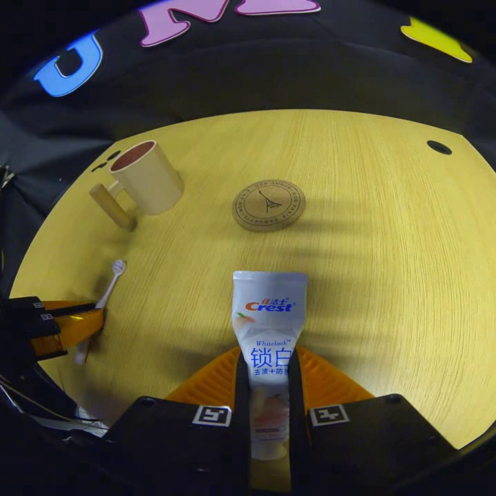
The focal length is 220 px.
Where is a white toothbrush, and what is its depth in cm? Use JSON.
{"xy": [119, 264], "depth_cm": 27.2}
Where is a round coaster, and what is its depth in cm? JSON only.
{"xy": [269, 202], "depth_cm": 28.9}
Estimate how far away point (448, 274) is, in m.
0.192
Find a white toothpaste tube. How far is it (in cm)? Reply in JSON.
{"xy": [269, 291], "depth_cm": 14.1}
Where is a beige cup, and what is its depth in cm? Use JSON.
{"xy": [141, 169], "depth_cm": 24.2}
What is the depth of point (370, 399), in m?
0.067
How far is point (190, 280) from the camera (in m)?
0.246
